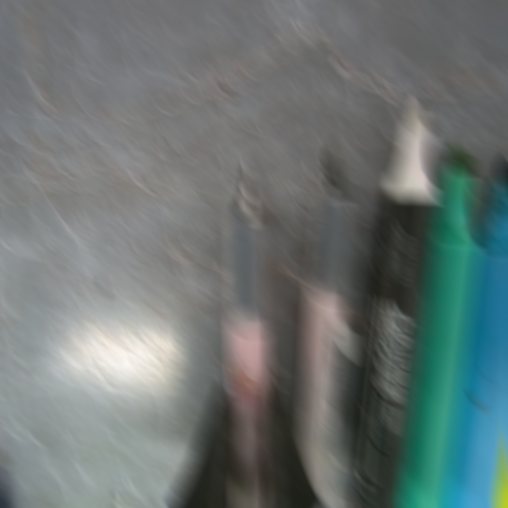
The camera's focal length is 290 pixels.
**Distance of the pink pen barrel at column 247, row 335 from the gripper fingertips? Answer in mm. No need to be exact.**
It's 28 millimeters.

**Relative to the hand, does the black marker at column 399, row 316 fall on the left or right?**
Easy: right.

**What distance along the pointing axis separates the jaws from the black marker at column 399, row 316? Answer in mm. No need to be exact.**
The black marker at column 399, row 316: 6 millimeters.

